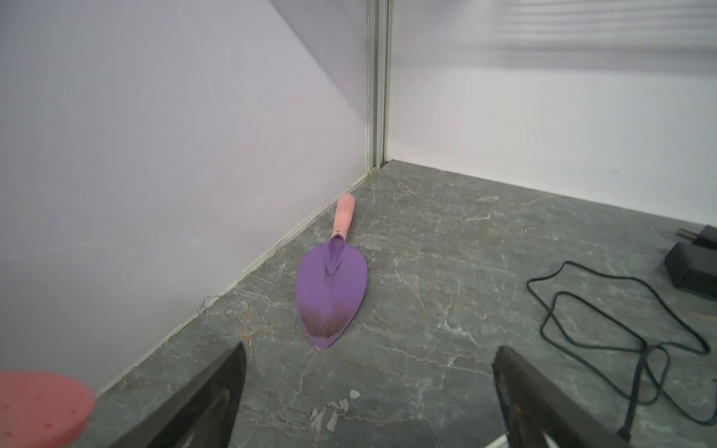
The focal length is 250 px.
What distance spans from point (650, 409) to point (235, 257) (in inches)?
15.69

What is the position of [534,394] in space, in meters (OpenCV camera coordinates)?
(0.053, 0.050, 0.077)

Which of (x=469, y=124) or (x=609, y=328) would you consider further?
(x=469, y=124)

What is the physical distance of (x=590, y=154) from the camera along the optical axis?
0.39 metres

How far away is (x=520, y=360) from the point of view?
0.284 ft

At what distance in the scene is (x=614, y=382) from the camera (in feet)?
0.62

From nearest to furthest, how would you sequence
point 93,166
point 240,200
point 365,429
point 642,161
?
point 365,429
point 93,166
point 240,200
point 642,161

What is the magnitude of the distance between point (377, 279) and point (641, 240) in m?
0.34

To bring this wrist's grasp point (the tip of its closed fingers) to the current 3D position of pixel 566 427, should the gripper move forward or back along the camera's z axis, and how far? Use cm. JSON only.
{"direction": "back", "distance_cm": 2.7}

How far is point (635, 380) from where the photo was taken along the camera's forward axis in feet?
0.60

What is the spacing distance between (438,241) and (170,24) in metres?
0.33

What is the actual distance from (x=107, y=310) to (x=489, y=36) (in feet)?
1.86

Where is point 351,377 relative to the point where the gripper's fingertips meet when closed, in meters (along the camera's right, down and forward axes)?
(-0.008, 0.063, 0.102)

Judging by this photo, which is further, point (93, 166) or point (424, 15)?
point (424, 15)

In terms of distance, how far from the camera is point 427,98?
47.5 centimetres

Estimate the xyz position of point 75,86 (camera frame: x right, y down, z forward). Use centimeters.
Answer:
(-20.0, -8.8, 17.5)

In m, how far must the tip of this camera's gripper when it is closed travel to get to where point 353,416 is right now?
0.11

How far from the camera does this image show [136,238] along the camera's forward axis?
0.23 m

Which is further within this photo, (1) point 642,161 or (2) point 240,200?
(1) point 642,161

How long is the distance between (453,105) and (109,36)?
449 millimetres

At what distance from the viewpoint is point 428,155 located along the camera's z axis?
20.50 inches

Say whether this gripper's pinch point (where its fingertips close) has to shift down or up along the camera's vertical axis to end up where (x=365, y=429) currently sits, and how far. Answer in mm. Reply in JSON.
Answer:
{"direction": "down", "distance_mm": 80}

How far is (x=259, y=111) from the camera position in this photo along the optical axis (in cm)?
30.4

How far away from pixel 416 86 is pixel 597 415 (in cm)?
47.4

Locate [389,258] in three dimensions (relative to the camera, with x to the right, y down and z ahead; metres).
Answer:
(0.032, 0.042, 0.300)

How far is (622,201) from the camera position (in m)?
0.39

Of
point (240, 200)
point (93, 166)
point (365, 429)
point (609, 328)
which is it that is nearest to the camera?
point (365, 429)
